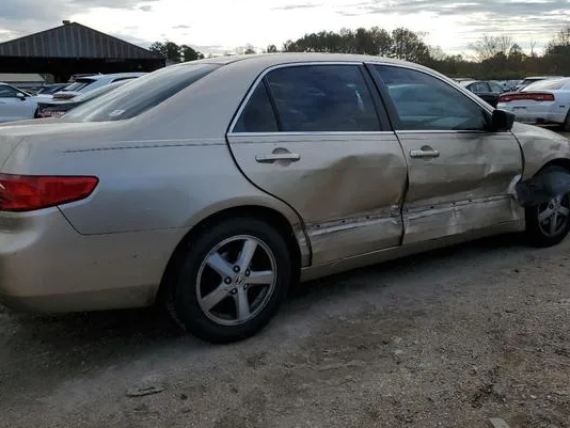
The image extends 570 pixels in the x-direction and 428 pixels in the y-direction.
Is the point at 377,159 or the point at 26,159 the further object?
the point at 377,159

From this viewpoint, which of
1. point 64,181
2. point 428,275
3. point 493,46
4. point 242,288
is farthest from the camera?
point 493,46

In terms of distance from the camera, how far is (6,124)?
356cm

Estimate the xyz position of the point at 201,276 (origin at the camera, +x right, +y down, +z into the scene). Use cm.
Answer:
(-44, 33, 313)

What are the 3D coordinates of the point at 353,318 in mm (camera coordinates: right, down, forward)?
(428, 650, 3705)

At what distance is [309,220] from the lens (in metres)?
3.48

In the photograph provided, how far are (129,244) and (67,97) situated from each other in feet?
34.1

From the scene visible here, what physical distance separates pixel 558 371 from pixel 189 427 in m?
1.86

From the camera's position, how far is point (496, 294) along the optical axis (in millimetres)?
4056

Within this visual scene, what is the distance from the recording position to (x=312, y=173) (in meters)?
3.42

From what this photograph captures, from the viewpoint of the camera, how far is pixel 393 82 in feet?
13.3

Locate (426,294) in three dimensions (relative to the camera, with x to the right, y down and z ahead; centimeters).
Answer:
(97, 55, 407)

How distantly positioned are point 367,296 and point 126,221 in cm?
186

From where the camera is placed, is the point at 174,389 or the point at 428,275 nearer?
the point at 174,389

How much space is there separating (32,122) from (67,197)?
1.16 meters

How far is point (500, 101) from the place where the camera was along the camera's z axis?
1487 centimetres

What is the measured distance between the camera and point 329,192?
3522mm

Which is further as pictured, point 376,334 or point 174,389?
point 376,334

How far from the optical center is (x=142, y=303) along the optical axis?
10.1 feet

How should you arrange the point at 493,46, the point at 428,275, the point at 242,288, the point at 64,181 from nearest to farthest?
1. the point at 64,181
2. the point at 242,288
3. the point at 428,275
4. the point at 493,46

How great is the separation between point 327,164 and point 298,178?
230mm

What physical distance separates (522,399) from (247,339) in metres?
1.46

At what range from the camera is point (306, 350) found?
10.8ft
